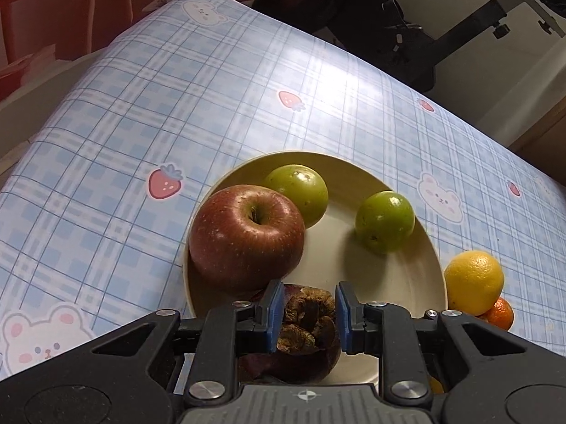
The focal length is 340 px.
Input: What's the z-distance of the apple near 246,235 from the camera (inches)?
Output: about 6.6 inches
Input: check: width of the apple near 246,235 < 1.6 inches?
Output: nope
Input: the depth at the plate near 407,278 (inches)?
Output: about 10.4 inches
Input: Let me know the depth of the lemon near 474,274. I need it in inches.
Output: about 9.6 inches
